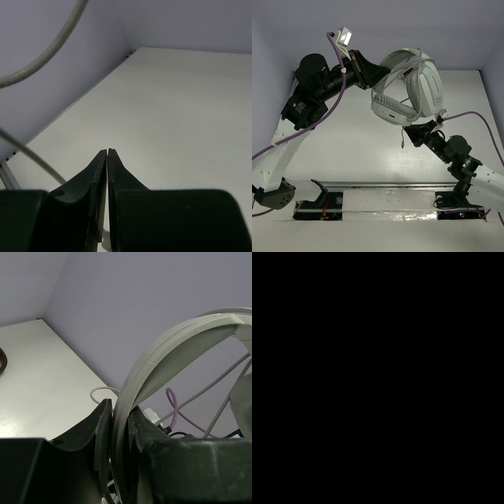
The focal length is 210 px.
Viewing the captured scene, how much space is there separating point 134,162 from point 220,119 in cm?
22.0

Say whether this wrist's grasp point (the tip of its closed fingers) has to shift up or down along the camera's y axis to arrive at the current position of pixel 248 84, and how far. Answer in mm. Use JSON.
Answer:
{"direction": "up", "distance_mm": 122}

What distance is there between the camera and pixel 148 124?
54.5cm

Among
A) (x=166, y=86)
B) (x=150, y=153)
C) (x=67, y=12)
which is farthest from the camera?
(x=67, y=12)

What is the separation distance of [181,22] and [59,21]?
0.410 m

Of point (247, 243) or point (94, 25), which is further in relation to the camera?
point (94, 25)

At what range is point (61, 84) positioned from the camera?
30.27 inches

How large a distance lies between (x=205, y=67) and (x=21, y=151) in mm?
632

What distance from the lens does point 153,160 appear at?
46.2cm

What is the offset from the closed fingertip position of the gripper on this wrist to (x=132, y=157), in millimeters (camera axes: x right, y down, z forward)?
(28, 53, 340)

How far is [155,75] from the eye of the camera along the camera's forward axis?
2.289ft

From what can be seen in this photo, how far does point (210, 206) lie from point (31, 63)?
75.1 centimetres

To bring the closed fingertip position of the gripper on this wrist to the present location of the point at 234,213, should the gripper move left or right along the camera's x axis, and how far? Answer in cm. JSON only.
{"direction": "right", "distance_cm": 3.0}

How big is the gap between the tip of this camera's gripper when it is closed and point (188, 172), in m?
0.306

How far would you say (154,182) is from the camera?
42.2cm

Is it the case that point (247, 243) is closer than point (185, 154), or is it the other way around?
point (247, 243)

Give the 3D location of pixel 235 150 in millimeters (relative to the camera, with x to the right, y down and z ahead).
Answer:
(212, 48, 411)

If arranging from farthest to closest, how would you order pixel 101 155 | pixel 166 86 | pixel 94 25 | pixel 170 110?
pixel 94 25 > pixel 166 86 > pixel 170 110 > pixel 101 155

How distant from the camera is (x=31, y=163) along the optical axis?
1.975ft

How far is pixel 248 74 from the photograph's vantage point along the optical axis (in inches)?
21.65

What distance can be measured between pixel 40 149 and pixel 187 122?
0.444 metres

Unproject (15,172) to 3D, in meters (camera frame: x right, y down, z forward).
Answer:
(-0.330, 0.138, 0.601)

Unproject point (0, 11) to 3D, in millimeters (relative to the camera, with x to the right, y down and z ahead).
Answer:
(-365, -333, 579)

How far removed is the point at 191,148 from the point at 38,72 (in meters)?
0.560

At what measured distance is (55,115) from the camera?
2.586 ft

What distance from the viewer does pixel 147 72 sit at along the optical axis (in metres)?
0.729

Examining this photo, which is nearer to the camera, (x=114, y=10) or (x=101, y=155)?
(x=101, y=155)
